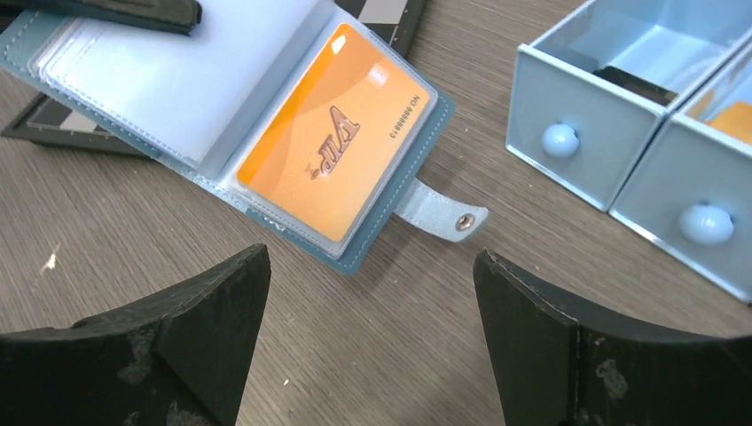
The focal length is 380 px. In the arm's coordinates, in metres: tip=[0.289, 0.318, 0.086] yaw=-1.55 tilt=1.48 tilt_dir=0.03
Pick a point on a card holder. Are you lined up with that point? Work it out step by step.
Card holder: at (330, 213)
Spot straight below the gripper: (391, 318)
Gap right in the image: about -0.020 m
Gap up in the image: about 0.028 m
Image right, in the arm's axes = (cos(yaw), sin(yaw)) = (cos(-1.55), sin(-1.55)) = (0.021, -1.000)
Image up, in the arm's axes = (-sin(yaw), cos(yaw)) = (1.000, 0.021)
Move = gap right * image right + gap up * image up = -0.020 * (0.021, -1.000) + 0.028 * (1.000, 0.021) = (0.028, 0.021) m
New position = tip + move = (0.289, 0.318) + (0.028, 0.021) = (0.317, 0.339) m
Length of the move = sqrt(0.028^2 + 0.021^2) = 0.035 m
Lined up (within 0.02 m)? 0.035 >= 0.02, so no
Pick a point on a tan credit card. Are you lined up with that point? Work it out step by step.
Tan credit card: at (314, 166)
Spot straight below the gripper: (391, 318)
Gap right in the image: about -0.024 m
Gap up in the image: about 0.044 m
Image right, in the arm's axes = (cos(yaw), sin(yaw)) = (cos(-1.55), sin(-1.55)) = (0.021, -1.000)
Image up, in the arm's axes = (-sin(yaw), cos(yaw)) = (1.000, 0.021)
Move = gap right * image right + gap up * image up = -0.024 * (0.021, -1.000) + 0.044 * (1.000, 0.021) = (0.043, 0.025) m
New position = tip + move = (0.289, 0.318) + (0.043, 0.025) = (0.332, 0.343) m
Length of the move = sqrt(0.043^2 + 0.025^2) = 0.050 m
Lined up (within 0.02 m)? 0.050 >= 0.02, so no
